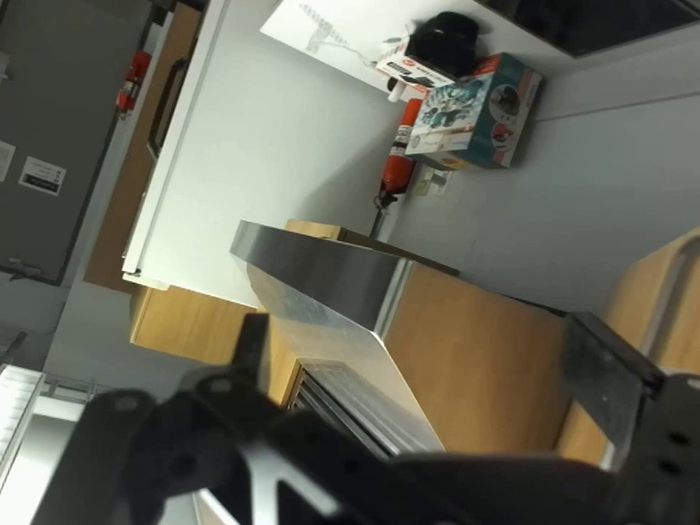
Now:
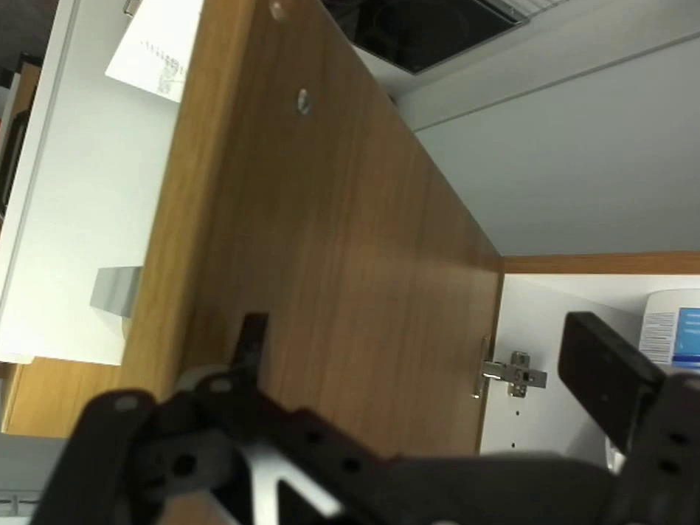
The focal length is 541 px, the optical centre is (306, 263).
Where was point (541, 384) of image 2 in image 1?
hidden
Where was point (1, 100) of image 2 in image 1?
[154, 36]
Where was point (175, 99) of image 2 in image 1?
[321, 60]
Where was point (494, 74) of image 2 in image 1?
[666, 67]
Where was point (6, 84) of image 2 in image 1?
[159, 21]
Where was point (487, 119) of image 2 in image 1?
[649, 117]
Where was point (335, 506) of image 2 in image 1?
on the gripper
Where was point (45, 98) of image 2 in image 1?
[203, 50]
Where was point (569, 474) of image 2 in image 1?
on the gripper
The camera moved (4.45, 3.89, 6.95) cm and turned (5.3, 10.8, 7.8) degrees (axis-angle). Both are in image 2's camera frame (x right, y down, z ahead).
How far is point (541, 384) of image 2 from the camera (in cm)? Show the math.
Same point in image 1: hidden, so can't triangulate
Depth: about 55.5 cm
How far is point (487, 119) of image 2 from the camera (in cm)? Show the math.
Same point in image 1: (649, 117)
Lens distortion: small
Corrected for the turn = (649, 117) rotated by (-5.3, -10.8, -7.8) degrees = (498, 146)
Parallax in y = 146 - 119 = 27 px
Pixels from centre = 146 - 263 = -117 px
Depth = (focal length * move down - pixels from centre * move ahead) / parallax = (541 * 3.89 - (-117) * 6.95) / 27 = (2104.49 - (-813.15)) / 27 = 2917.64 / 27 = 108.1 cm
